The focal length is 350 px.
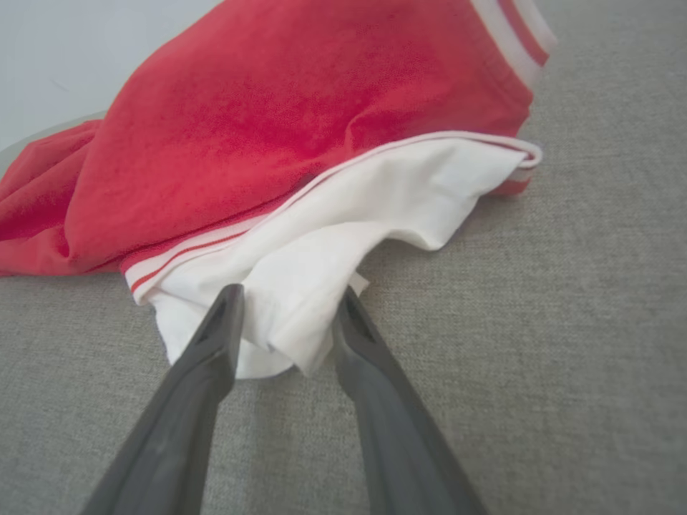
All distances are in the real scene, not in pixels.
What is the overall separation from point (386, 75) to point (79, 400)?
17.6 cm

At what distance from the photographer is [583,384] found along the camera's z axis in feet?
0.327

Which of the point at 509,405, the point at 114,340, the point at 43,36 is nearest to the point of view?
the point at 509,405

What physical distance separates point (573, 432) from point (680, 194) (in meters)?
0.090

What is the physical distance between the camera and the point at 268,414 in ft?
0.361

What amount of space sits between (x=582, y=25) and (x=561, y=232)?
168mm

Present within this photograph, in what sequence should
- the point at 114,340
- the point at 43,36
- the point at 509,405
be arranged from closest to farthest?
the point at 509,405 → the point at 114,340 → the point at 43,36

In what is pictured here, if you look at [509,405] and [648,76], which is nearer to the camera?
[509,405]

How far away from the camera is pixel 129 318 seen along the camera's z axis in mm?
144

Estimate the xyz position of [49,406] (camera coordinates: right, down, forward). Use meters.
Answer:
(-0.122, 0.062, 0.129)

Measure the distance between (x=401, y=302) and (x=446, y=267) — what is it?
20 mm

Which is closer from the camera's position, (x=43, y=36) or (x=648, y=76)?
(x=648, y=76)

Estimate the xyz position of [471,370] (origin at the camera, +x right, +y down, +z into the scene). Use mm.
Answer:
(37, 33, 107)

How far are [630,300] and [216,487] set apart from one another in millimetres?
133

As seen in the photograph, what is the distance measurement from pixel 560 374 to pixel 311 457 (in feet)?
0.238

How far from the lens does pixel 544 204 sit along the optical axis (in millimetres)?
135

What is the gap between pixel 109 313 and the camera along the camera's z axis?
14.8cm

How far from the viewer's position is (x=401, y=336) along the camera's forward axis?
117 mm

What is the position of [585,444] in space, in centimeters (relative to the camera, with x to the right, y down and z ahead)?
(5.9, 4.6, 9.2)

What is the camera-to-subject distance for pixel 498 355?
0.354 feet

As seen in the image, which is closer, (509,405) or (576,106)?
(509,405)

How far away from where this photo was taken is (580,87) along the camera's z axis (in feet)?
0.569

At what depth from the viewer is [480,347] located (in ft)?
0.361
